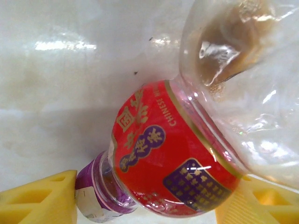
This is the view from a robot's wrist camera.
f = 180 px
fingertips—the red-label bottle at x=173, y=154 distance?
3.9cm
